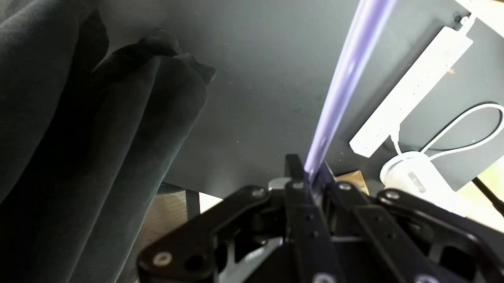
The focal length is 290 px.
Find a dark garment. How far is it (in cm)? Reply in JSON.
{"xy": [97, 121], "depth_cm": 23.7}
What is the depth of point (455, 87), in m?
0.677
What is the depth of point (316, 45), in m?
0.596
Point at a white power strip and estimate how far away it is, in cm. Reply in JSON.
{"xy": [447, 48], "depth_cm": 58.1}
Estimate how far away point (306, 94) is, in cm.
66.4
